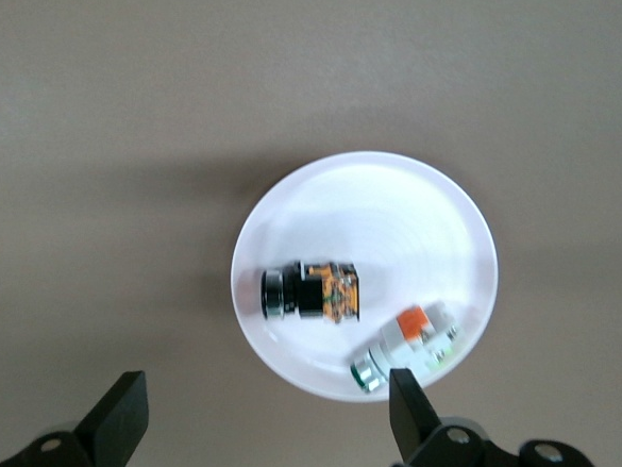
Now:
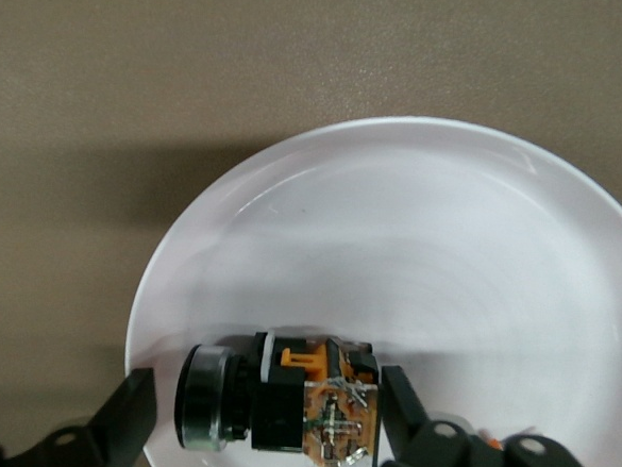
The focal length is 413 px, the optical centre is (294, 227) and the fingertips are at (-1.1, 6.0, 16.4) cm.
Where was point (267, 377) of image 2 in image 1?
[304, 278]
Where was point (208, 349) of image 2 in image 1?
[272, 272]
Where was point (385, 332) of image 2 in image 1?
[359, 256]
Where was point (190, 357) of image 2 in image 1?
[264, 277]
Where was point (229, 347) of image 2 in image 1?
[282, 270]
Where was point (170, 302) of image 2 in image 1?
[249, 250]
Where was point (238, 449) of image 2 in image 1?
[291, 319]
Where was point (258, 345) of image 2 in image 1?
[298, 265]
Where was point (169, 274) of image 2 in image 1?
[248, 236]
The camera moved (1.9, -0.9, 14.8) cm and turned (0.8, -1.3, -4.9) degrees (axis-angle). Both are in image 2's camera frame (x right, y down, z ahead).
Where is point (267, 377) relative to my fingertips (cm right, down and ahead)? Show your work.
Match in image 1: (304, 278)
Lens distortion: small
With the camera's turn undone = (304, 278) rotated by (-0.8, 1.3, 4.9) degrees = (309, 285)
Parallax in y = 285 - 377 = -92 px
Pixels from centre = 285 - 227 = 58 px
Depth = (focal length * move down - pixels from centre * move ahead) / parallax = (413 * (-0.9) - 58 * 14.8) / (-92) = (-371.7 - 858.4) / (-92) = -1230.1 / (-92) = 13.4 cm
Right of the camera = (x - centre x) * depth / focal length = (267 - 294) * 13.4 / 413 = -0.9 cm
Down from the camera = (y - centre y) * depth / focal length = (377 - 227) * 13.4 / 413 = 4.9 cm
Offset = (right, down, depth) - fingertips = (-0.9, 4.9, 13.4) - (-1.1, 6.0, 16.4) = (0.2, -1.1, -3.0) cm
Between the fingers? maybe
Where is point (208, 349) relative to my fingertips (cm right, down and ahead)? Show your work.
Match in image 1: (272, 272)
Lens distortion: small
With the camera's turn undone = (272, 272) rotated by (-0.8, 1.3, 4.9) degrees = (277, 276)
Parallax in y = 276 - 349 = -73 px
Pixels from centre = 276 - 227 = 49 px
Depth = (focal length * move down - pixels from centre * move ahead) / parallax = (413 * (-0.9) - 49 * 14.8) / (-73) = (-371.7 - 725.2) / (-73) = -1096.9 / (-73) = 15.0 cm
Right of the camera = (x - centre x) * depth / focal length = (208 - 294) * 15.0 / 413 = -3.1 cm
Down from the camera = (y - centre y) * depth / focal length = (349 - 227) * 15.0 / 413 = 4.4 cm
Offset = (right, down, depth) - fingertips = (-3.1, 4.4, 15.0) - (-1.1, 6.0, 16.4) = (-2.0, -1.6, -1.4) cm
Between the fingers? maybe
